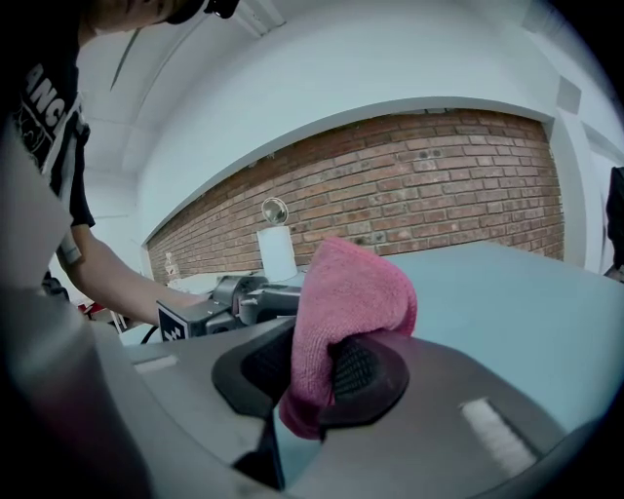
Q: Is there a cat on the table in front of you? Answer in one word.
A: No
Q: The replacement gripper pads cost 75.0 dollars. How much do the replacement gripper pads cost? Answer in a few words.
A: 75.0 dollars
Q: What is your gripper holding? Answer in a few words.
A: a pink cloth
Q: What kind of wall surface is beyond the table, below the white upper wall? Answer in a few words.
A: a red brick wall
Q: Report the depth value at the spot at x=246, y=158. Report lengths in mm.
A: Approximately 717 mm.
